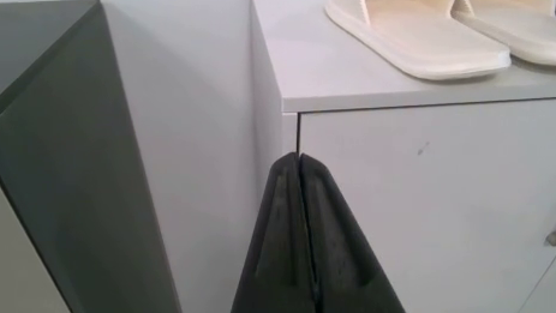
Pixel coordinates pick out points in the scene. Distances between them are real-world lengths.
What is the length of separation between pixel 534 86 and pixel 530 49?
24mm

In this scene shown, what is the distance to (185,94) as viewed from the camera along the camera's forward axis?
0.41 metres

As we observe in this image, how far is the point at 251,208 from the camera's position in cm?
51.9

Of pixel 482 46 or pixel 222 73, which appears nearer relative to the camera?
pixel 482 46

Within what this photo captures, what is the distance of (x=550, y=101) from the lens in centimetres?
19.6

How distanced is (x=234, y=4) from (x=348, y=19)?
15.2 cm

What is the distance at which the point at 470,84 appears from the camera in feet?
0.62

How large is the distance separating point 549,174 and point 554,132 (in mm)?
28

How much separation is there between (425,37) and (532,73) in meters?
0.06

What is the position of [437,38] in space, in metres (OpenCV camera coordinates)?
(0.083, -0.061, 0.211)

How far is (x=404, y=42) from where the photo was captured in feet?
0.68

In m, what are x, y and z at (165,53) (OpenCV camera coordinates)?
(-0.110, -0.100, 0.385)

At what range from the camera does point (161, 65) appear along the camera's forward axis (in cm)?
39.2

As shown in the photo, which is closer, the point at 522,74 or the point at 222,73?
the point at 522,74

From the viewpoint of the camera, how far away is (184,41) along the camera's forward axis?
1.245 feet

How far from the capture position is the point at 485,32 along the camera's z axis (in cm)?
23.2

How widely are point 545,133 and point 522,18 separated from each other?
0.08 m

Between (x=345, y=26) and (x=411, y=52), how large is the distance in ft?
0.22

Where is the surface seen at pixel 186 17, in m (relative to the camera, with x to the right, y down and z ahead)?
(-0.084, -0.128, 0.367)

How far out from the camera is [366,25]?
229 millimetres
